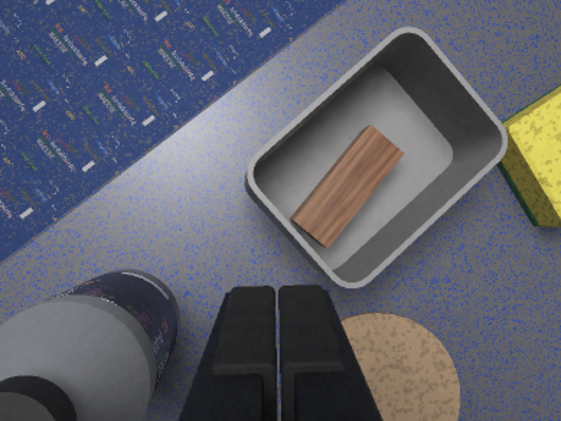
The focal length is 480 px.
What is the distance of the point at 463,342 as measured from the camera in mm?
293

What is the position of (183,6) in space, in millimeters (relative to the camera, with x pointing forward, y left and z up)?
(1113, 222, 470)

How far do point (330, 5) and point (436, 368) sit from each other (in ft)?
3.410

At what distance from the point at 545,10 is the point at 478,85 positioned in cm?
6.5

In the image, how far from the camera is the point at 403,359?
0.285 metres

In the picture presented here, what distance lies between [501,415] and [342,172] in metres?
0.182

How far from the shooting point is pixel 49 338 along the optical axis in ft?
0.511

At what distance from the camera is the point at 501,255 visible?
0.296 meters

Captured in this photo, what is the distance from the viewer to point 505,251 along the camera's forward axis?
29.6 cm

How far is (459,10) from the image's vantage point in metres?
0.295

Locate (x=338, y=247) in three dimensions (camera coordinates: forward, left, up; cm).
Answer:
(28.3, -3.4, -2.2)

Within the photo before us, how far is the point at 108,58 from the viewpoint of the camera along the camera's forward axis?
43.10 inches

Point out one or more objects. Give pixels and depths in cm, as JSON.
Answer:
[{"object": "bin", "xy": [411, 118], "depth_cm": 28.8}, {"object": "coaster", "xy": [407, 375], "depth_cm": 28.5}, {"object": "block", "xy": [346, 186], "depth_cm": 26.4}, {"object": "bottle", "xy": [65, 377], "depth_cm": 14.6}]

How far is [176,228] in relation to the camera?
0.907ft
